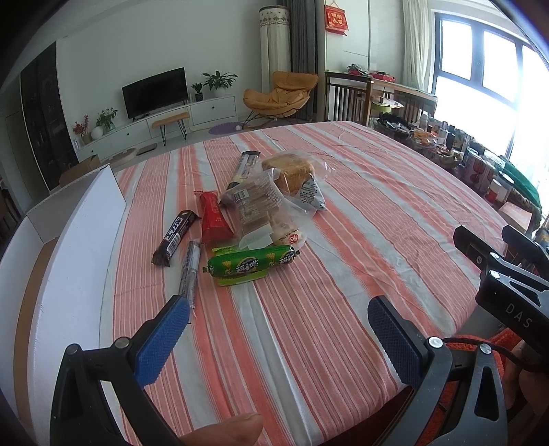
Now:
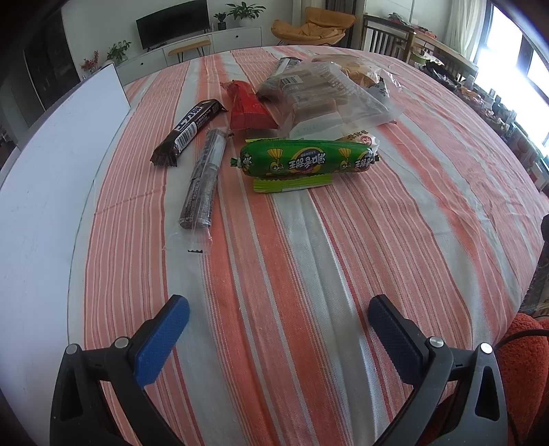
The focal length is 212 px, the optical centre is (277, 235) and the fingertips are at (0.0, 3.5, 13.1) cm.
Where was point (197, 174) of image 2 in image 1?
[184, 276]
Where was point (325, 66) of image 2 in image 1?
[265, 177]
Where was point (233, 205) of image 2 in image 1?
[207, 295]
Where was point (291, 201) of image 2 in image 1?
[242, 290]
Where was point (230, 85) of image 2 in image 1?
[201, 197]
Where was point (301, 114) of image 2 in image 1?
[246, 228]
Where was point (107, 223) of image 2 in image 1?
[125, 303]
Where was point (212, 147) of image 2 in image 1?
[191, 256]
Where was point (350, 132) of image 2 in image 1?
[281, 234]
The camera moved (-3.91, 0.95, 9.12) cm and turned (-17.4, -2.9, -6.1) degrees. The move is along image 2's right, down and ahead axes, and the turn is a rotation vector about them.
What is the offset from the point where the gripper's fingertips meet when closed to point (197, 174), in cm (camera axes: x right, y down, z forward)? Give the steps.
In image 1: (184, 276)
Lens distortion: too large to triangulate
Estimated depth: about 13.8 cm
Right of the camera: about -5.6 cm
Down from the camera: about -4.3 cm
From the fingertips = (right, down, depth) - fingertips = (-5.6, -4.3, 13.8) - (0.0, 3.5, 13.1) = (-5.6, -7.8, 0.7) cm
Between the fingers? no
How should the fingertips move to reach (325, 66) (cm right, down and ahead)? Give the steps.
In image 1: (265, 177)
Lens distortion: too large to triangulate
Estimated depth: about 16.1 cm
Right of the camera: about 4.9 cm
Down from the camera: about -17.5 cm
From the fingertips = (right, down, depth) - fingertips = (4.9, -17.5, 16.1) - (0.0, 3.5, 13.1) = (4.9, -21.0, 3.0) cm
Between the fingers? no
